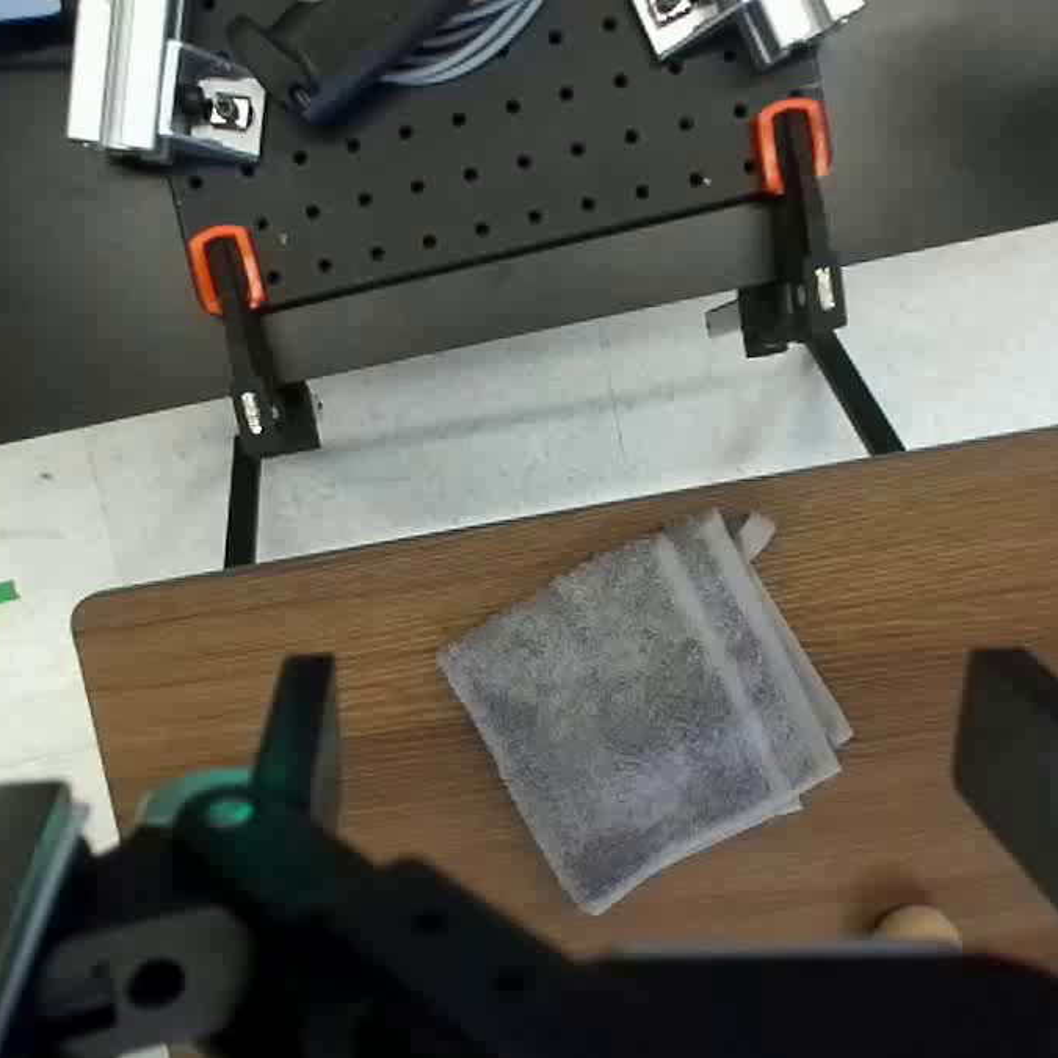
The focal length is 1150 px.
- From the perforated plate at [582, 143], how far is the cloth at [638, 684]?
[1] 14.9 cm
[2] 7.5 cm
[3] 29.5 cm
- [3] 29.5 cm
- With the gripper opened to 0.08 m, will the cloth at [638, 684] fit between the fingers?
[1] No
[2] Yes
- [1] No
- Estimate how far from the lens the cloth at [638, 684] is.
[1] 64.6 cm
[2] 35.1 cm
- [1] 64.6 cm
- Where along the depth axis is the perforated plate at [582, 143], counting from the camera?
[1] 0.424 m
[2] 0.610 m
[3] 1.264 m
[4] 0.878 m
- [2] 0.610 m
